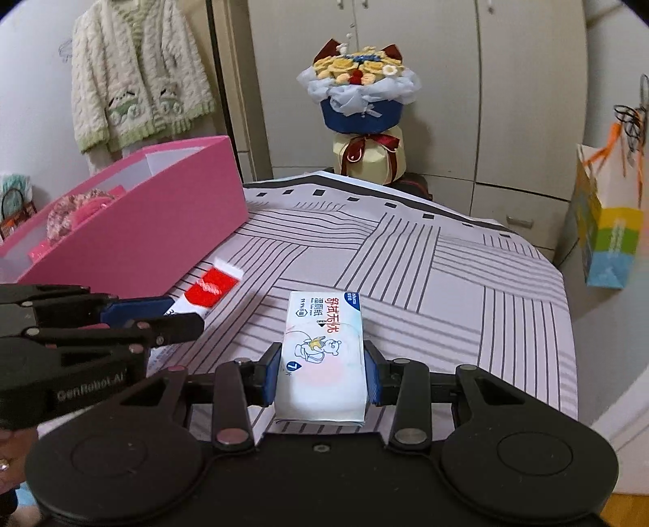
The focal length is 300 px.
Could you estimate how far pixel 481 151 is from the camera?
2.453 feet

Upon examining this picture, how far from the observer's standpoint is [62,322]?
0.13 m

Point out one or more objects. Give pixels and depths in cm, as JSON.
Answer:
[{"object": "tissue pack", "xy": [323, 357], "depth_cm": 13.3}, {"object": "striped bed", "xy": [446, 276], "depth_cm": 26.8}]

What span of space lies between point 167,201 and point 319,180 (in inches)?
10.74

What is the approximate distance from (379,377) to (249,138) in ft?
4.11

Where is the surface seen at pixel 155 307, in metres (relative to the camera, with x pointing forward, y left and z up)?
(0.183, 0.112, -0.017)

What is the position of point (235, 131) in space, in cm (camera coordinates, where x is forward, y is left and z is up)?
(113.0, 36.2, 63.2)

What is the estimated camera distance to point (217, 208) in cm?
31.8

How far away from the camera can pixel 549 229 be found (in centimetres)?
79.1

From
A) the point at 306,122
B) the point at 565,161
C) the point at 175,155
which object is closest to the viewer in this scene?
the point at 175,155

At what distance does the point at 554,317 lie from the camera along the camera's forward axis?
0.21m

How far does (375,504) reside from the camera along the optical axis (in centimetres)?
3.9

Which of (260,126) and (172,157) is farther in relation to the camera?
(260,126)

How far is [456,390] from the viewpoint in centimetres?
8.1

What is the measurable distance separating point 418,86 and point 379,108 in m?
0.12

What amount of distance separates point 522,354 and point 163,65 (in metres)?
1.30

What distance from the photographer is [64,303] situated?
0.429 ft

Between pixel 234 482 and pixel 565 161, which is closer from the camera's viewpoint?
pixel 234 482
